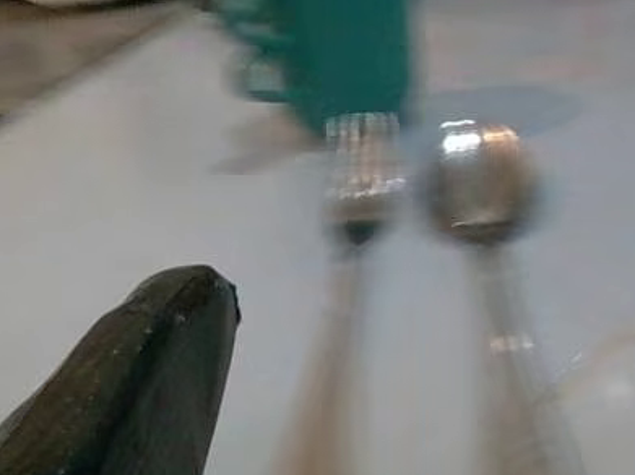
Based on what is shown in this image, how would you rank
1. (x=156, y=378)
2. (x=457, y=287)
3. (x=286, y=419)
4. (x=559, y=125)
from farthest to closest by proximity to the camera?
(x=559, y=125)
(x=457, y=287)
(x=286, y=419)
(x=156, y=378)

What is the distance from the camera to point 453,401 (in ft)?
0.543

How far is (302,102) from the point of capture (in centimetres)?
32.3

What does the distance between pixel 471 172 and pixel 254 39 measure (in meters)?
0.122

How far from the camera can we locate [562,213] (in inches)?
9.43

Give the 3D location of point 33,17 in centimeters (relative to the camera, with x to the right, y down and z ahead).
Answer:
(-37.1, -28.9, 91.9)

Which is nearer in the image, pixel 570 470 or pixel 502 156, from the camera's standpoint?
pixel 570 470

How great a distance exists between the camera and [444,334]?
0.190 metres

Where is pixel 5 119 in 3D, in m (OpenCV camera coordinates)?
(-0.235, -0.089, 0.527)

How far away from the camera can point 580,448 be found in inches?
5.69

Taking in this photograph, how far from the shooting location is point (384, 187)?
0.275 meters

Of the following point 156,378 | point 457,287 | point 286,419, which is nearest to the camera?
point 156,378

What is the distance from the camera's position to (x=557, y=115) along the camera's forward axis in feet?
1.068

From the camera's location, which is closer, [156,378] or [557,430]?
[156,378]

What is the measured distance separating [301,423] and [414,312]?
0.054 m

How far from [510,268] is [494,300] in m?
0.019

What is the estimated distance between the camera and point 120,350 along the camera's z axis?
7.3 cm

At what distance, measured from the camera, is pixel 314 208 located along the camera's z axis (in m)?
0.278

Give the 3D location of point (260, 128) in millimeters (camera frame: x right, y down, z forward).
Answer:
(-32, -61, 383)

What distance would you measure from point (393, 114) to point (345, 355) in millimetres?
172
